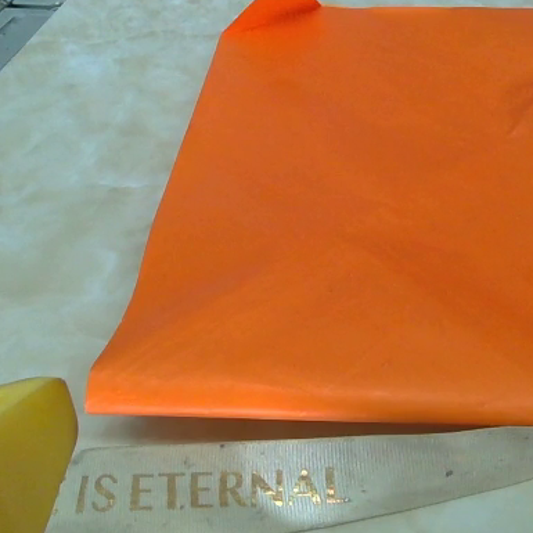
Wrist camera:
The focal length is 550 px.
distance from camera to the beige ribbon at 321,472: 15.9 centimeters
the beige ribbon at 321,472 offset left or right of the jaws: left: 0.6 centimeters
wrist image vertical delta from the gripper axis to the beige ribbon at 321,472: down: 6.7 centimeters
